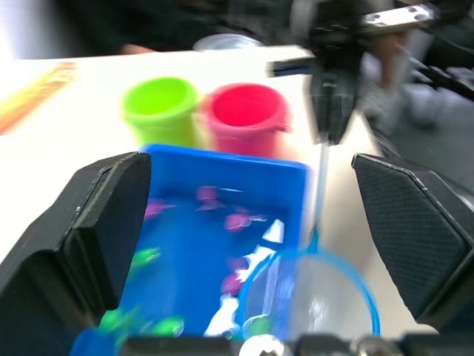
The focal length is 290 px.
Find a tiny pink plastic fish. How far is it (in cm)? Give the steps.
Position in the image: (206, 194)
Endpoints: (209, 186), (211, 209)
Span in the image = √((211 - 209)² + (209 - 186)²) = 23 px
Real span ≈ 2.7 cm
Depth = focal length · real span / span in the image = 290 · 2.7 / 23 = 34.0 cm
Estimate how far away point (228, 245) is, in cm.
30.0
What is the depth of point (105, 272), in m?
0.07
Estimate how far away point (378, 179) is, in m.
0.09
